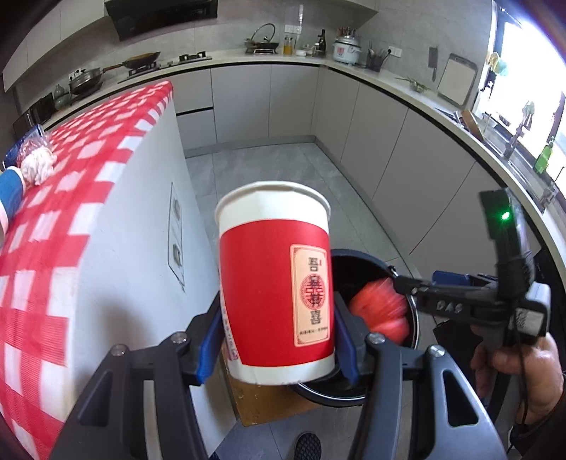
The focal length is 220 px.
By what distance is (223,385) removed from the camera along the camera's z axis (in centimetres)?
38.8

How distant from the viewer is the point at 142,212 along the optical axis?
205 mm

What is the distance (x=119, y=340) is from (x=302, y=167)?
168.0cm

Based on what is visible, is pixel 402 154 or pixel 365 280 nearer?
pixel 365 280

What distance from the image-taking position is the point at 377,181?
47.35 inches

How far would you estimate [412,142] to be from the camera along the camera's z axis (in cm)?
83.2

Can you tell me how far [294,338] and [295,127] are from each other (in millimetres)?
1935

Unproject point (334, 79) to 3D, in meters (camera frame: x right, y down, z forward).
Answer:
(0.426, -1.172, 1.202)

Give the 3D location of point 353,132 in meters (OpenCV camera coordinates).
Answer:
(0.524, -0.738, 1.269)

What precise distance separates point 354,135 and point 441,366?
151.2cm

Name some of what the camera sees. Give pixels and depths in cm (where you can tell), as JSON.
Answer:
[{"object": "red paper cup", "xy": [276, 283], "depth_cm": 8.7}, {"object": "red checked cloth", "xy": [64, 184]}, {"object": "bench", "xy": [117, 248], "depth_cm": 13.9}]

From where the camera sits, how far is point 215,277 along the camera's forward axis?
851 mm

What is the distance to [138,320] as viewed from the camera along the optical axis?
5.91 inches

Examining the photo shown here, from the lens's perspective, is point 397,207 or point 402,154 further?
point 397,207

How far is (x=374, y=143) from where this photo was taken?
1.108 m

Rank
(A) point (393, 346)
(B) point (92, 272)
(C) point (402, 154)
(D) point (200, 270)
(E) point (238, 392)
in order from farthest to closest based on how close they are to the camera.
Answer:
(C) point (402, 154) > (D) point (200, 270) > (E) point (238, 392) > (B) point (92, 272) > (A) point (393, 346)

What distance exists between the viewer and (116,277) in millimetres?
131

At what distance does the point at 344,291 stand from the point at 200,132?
1641 mm
